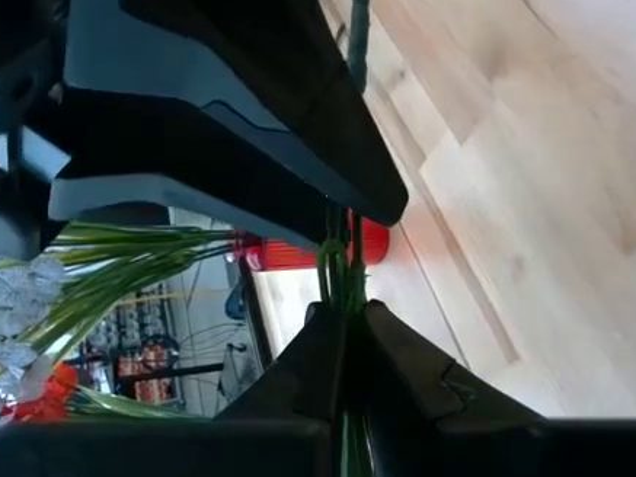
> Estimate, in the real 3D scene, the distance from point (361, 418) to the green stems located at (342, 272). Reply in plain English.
About 3.2 cm, straight-line.
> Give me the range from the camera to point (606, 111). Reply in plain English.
Its depth is about 23.2 cm.
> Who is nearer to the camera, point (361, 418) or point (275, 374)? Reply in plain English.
point (275, 374)
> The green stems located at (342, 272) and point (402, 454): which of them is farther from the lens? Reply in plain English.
The green stems located at (342, 272) is further.
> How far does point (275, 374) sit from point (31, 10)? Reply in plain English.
That's roughly 8.8 cm.
